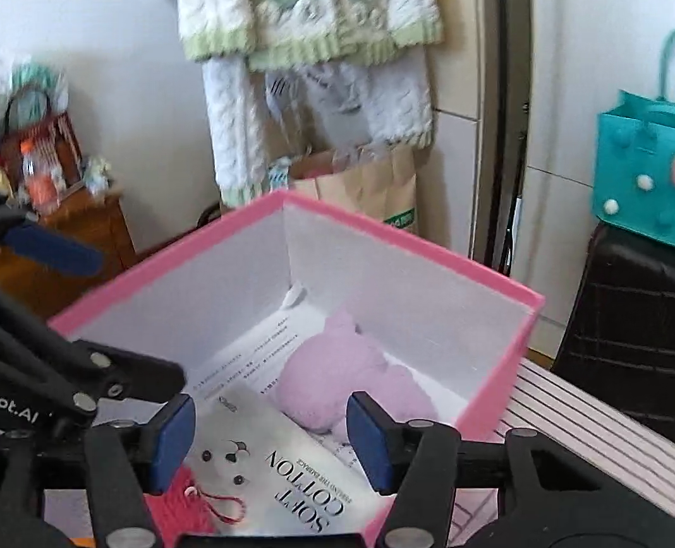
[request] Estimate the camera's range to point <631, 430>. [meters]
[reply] Looks like 0.283 m.
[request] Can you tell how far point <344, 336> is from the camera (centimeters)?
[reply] 32.2 cm or so.
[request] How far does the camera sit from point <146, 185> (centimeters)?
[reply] 141.4 cm or so.
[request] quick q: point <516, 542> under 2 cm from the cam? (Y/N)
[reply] N
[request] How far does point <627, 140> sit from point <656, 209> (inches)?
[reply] Looks like 4.9 in.
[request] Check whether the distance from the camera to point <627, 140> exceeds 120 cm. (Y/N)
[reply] N
